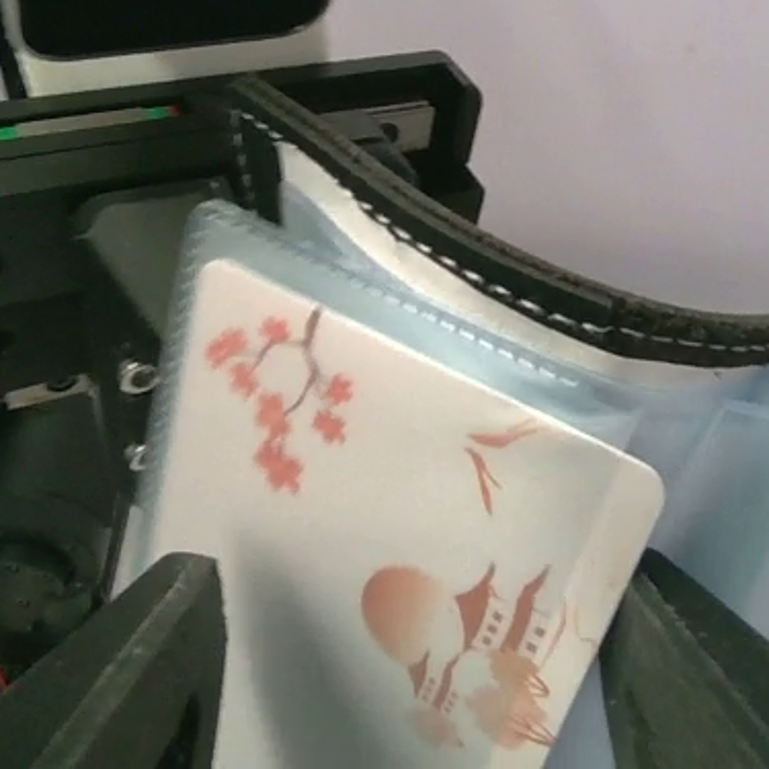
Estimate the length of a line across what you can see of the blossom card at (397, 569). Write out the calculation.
Actual size ≈ 5.1 cm
Endpoints: (158, 459), (590, 658)
Apparent size = √((590 - 158)² + (658 - 459)²) = 476 px
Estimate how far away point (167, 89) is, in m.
0.140
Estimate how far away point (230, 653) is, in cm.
9.8
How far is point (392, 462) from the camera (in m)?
0.085
